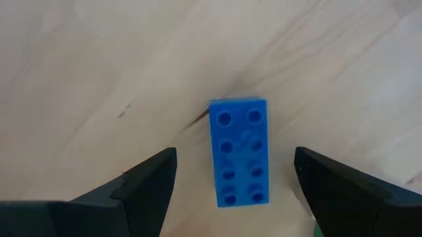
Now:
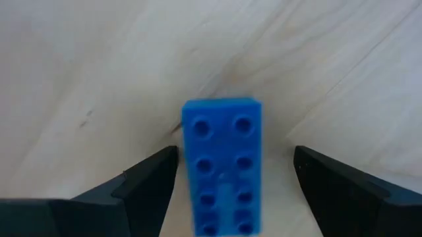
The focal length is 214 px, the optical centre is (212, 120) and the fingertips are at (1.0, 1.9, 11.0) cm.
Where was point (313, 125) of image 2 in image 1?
[304, 122]
